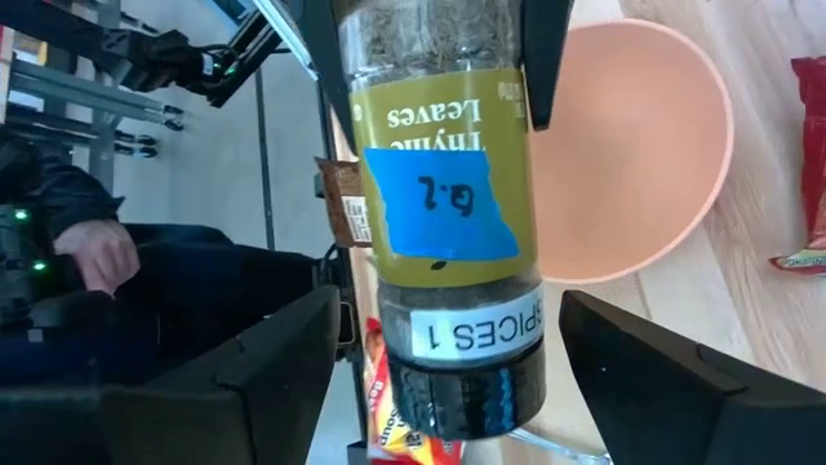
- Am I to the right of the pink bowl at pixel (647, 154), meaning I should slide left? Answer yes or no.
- No.
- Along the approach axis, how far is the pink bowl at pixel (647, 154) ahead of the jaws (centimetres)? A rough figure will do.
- About 17 centimetres.
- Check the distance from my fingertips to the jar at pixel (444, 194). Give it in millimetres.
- About 34 millimetres.
